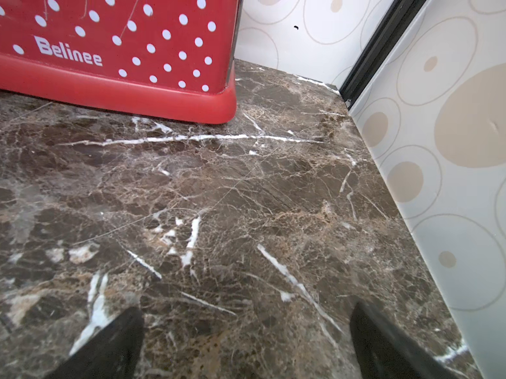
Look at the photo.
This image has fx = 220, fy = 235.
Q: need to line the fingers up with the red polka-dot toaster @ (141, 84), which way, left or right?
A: left
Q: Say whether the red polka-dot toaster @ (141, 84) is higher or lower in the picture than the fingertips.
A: Higher.
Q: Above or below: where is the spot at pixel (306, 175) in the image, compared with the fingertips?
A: Above.
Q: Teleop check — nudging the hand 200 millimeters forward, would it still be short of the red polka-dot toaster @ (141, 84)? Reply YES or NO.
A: NO.
